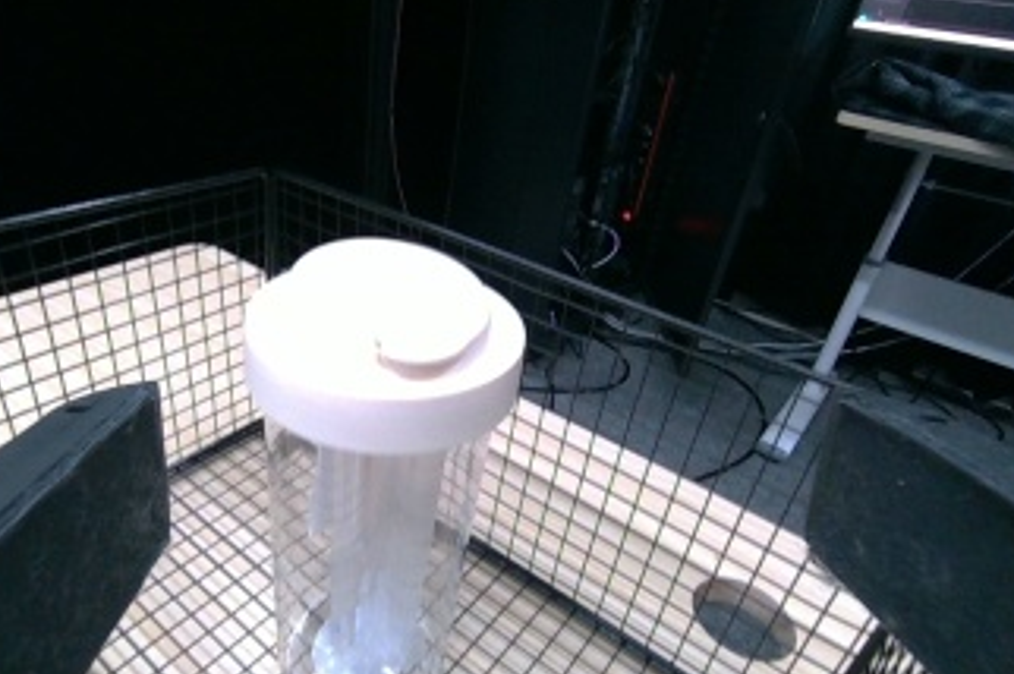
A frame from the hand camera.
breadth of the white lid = 7.9 centimeters
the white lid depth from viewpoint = 17.8 centimeters
